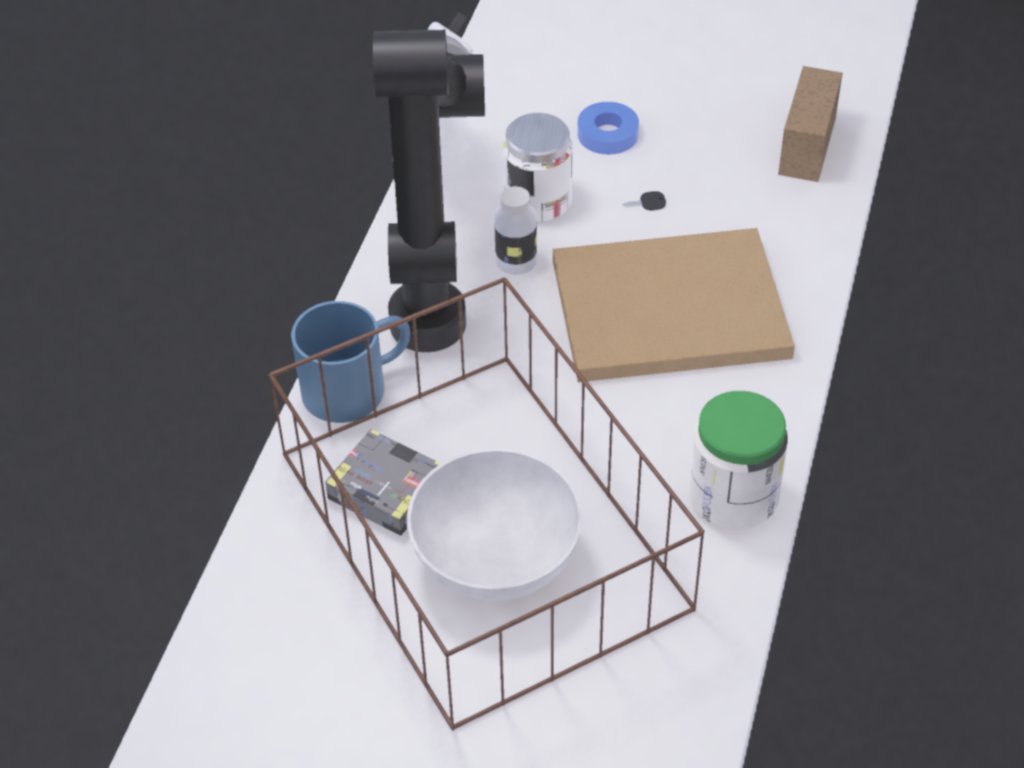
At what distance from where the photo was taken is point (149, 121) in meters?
3.030

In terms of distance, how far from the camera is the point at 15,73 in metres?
3.119

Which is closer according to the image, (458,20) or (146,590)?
(458,20)

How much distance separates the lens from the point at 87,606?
239.0 centimetres

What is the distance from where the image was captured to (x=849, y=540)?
2.441 meters

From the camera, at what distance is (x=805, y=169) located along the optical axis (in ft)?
6.572

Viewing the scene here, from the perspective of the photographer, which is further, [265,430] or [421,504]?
[265,430]

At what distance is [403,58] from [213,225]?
1.282m

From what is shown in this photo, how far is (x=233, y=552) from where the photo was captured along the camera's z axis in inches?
66.62

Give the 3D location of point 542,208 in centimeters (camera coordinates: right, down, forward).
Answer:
(3.3, -18.9, 195.6)

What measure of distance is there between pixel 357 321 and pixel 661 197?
1.319ft

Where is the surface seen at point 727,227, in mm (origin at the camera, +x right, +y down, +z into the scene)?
(234, -170, 1968)

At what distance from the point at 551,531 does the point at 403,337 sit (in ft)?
0.869

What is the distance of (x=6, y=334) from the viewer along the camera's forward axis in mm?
2715

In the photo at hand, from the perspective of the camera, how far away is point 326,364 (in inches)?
68.07

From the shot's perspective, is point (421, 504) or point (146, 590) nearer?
point (421, 504)

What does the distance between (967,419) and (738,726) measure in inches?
44.79
